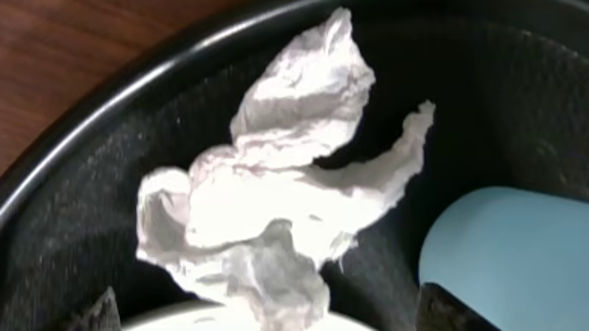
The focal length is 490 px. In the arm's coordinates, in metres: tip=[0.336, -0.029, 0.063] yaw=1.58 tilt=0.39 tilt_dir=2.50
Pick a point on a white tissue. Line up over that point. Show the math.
White tissue: at (245, 220)
Going straight down, the gripper lands at: (224, 222)
Error right in the picture: about 0.007 m
Error up in the picture: about -0.001 m
Picture right, in the arm's axes = (cos(yaw), sin(yaw)) = (cos(1.58), sin(1.58)) = (-0.009, 1.000)
Picture up, in the arm's axes = (-sin(yaw), cos(yaw)) = (-1.000, -0.009)
Move = error right * picture right + error up * picture up = 0.007 * (-0.009, 1.000) + (-0.001) * (-1.000, -0.009) = (0.001, 0.007) m
Goal = tip + move = (0.336, -0.029) + (0.001, 0.007) = (0.337, -0.022) m
Distance to move = sqrt(0.001^2 + 0.007^2) = 0.007 m
Lined up to begin with (within 0.02 m)? 0.007 < 0.02, so yes
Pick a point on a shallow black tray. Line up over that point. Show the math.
Shallow black tray: at (588, 114)
Going straight down, the gripper lands at: (224, 222)
Error right in the picture: about 0.152 m
Error up in the picture: about 0.030 m
Picture right, in the arm's axes = (cos(yaw), sin(yaw)) = (cos(1.58), sin(1.58)) = (-0.009, 1.000)
Picture up, in the arm's axes = (-sin(yaw), cos(yaw)) = (-1.000, -0.009)
Move = error right * picture right + error up * picture up = 0.152 * (-0.009, 1.000) + 0.030 * (-1.000, -0.009) = (-0.031, 0.152) m
Goal = tip + move = (0.336, -0.029) + (-0.031, 0.152) = (0.305, 0.123) m
Distance to move = sqrt((-0.031)^2 + 0.152^2) = 0.155 m
Lined up to begin with (within 0.02 m)? 0.155 >= 0.02, so no
